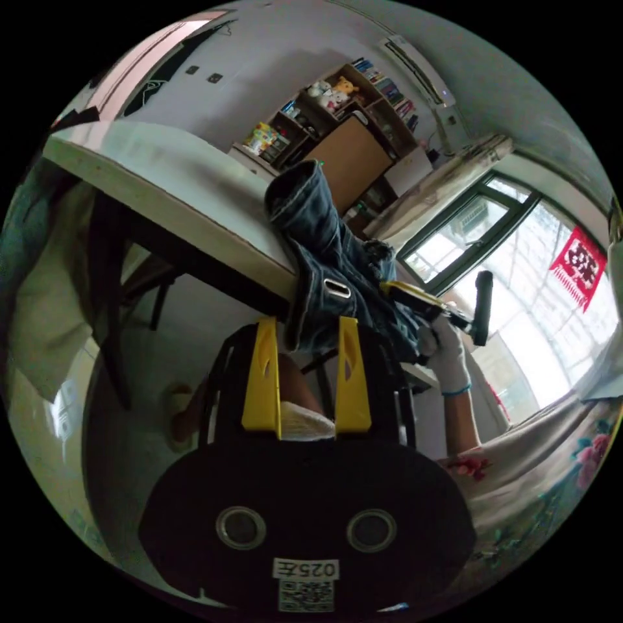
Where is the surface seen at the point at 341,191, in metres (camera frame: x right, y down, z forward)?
(0.244, -1.234, 1.506)

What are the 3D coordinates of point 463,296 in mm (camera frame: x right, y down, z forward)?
(1435, -214, 1421)

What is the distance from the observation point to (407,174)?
1.45m

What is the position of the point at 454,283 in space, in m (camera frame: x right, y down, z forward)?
(1.389, -0.349, 1.487)

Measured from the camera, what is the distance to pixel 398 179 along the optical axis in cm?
149.7

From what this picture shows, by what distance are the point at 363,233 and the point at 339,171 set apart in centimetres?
71.7

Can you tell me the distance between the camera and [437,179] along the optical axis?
1266 mm

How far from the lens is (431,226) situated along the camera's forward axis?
68.86 inches

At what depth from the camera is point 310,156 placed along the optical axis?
3.975 ft

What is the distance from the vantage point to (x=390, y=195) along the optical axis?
171.7 centimetres

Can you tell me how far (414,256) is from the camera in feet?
6.40

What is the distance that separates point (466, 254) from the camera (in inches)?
54.97

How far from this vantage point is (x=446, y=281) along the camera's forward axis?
1.53 m
